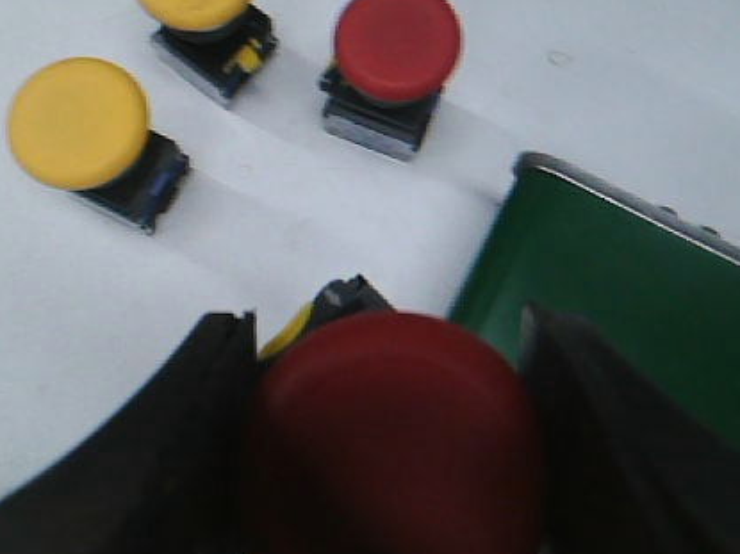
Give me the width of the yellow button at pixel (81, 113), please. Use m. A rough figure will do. 0.04 metres.
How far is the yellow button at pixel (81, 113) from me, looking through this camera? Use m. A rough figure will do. 0.24 metres.
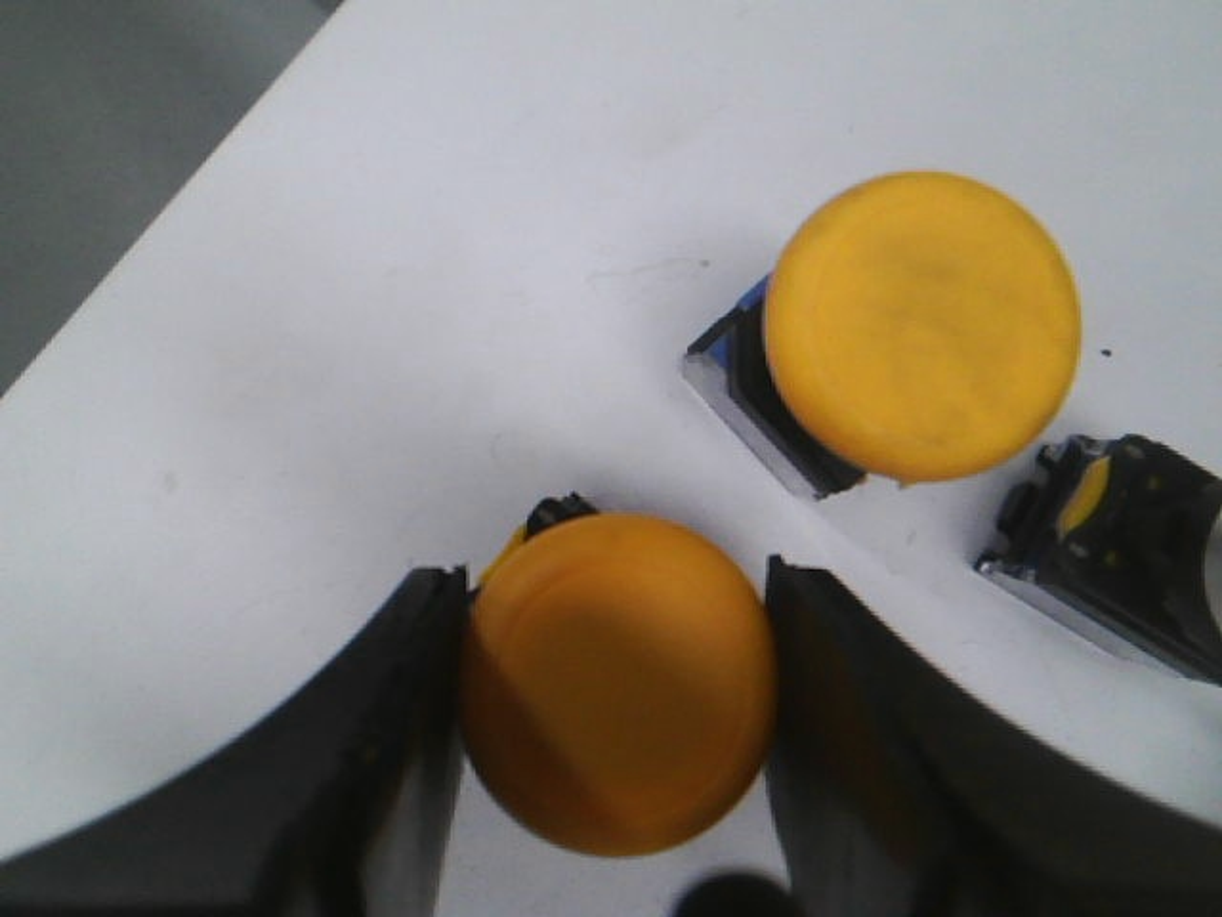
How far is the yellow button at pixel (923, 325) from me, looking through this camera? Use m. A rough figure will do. 0.11 metres.
